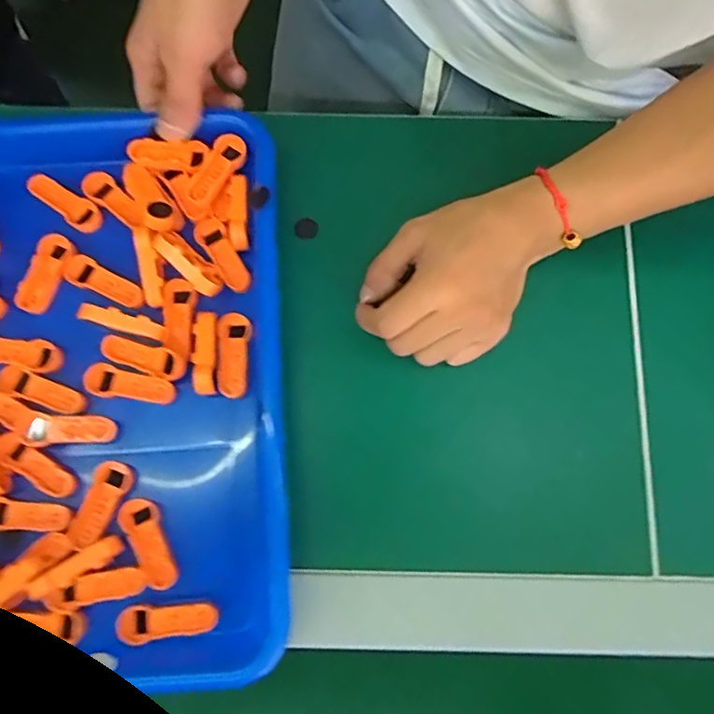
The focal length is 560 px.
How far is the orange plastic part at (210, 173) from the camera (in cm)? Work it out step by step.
Opposite edges: (240, 137), (186, 211)
Physical size ≈ 5.7 cm
Size in pixels = √((240 - 186)² + (211 - 137)²) = 92 px
Distance = focal length × physical size / size in pixels = 560 × 5.7 / 92 = 34.7 cm
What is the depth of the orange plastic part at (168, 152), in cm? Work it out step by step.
Opposite edges: (126, 150), (206, 155)
Physical size ≈ 5.2 cm
Size in pixels = √((206 - 126)² + (155 - 150)²) = 80 px
Distance = focal length × physical size / size in pixels = 560 × 5.2 / 80 = 36.4 cm
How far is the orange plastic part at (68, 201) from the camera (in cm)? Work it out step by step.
Opposite edges: (28, 179), (100, 226)
Physical size ≈ 5.5 cm
Size in pixels = √((100 - 28)² + (226 - 179)²) = 86 px
Distance = focal length × physical size / size in pixels = 560 × 5.5 / 86 = 35.8 cm
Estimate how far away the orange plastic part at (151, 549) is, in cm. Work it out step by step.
Opposite edges: (129, 499), (169, 588)
Physical size ≈ 5.4 cm
Size in pixels = √((169 - 129)² + (588 - 499)²) = 98 px
Distance = focal length × physical size / size in pixels = 560 × 5.4 / 98 = 30.9 cm
